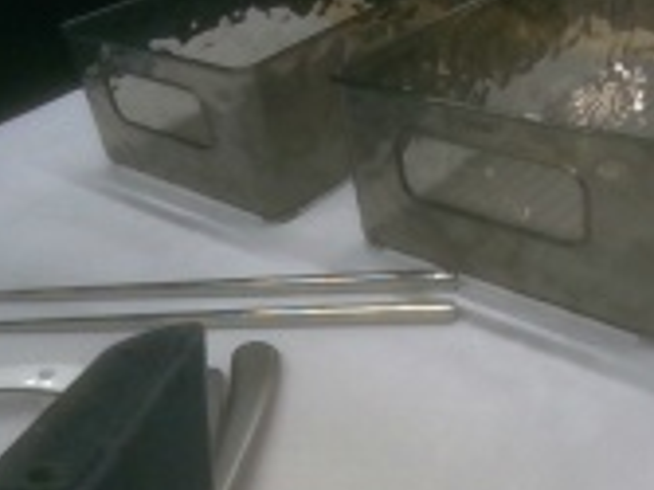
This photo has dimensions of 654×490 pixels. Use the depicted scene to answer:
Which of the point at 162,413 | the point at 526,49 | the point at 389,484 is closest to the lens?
the point at 162,413

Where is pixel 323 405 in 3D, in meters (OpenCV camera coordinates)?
(-0.001, 0.056, 0.293)

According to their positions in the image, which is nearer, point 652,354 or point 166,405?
point 166,405

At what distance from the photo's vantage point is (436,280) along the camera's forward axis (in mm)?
343

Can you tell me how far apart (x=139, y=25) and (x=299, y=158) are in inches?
6.00

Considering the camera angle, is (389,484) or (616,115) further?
(616,115)

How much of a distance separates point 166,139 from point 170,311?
0.374 feet

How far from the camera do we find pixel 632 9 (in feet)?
1.635

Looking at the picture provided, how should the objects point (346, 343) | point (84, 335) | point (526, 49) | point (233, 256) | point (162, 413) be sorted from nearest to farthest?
point (162, 413) → point (346, 343) → point (84, 335) → point (233, 256) → point (526, 49)

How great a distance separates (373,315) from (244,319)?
53 millimetres

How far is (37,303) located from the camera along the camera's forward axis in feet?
1.262

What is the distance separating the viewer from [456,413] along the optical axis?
0.911 ft

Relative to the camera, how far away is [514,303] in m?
0.321

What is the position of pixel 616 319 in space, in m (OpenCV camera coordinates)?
(0.103, 0.026, 0.294)

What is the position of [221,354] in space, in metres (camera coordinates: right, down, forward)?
(-0.040, 0.043, 0.330)

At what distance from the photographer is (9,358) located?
13.90 inches

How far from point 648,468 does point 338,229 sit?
0.626ft

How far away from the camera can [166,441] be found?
8.6 cm

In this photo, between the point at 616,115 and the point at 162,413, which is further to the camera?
the point at 616,115

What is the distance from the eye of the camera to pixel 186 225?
0.423 m

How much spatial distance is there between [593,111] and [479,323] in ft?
0.612

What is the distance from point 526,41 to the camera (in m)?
0.431

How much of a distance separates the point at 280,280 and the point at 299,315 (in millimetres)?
26
